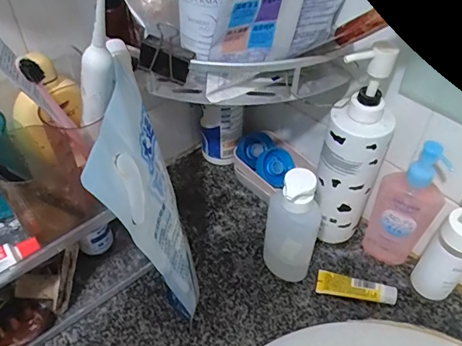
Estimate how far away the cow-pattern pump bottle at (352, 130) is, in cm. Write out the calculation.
Opposite edges: (382, 41), (332, 243)
True size ≈ 24.5 cm
Size in pixels = √((382 - 332)² + (243 - 41)²) = 208 px
Focal length ≈ 420 px
Depth = focal length · true size / size in pixels = 420 · 24.5 / 208 = 49.5 cm
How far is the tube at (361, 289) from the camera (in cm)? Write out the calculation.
Opposite edges: (316, 281), (397, 294)
True size ≈ 10.1 cm
Size in pixels = √((397 - 316)² + (294 - 281)²) = 82 px
Depth = focal length · true size / size in pixels = 420 · 10.1 / 82 = 51.7 cm
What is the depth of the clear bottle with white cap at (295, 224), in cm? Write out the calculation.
Opposite edges: (301, 167), (285, 280)
True size ≈ 13.2 cm
Size in pixels = √((301 - 285)² + (280 - 167)²) = 114 px
Depth = focal length · true size / size in pixels = 420 · 13.2 / 114 = 48.6 cm
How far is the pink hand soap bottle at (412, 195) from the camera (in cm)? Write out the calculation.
Opposite edges: (441, 144), (366, 252)
True size ≈ 15.7 cm
Size in pixels = √((441 - 366)² + (252 - 144)²) = 131 px
Depth = focal length · true size / size in pixels = 420 · 15.7 / 131 = 50.3 cm
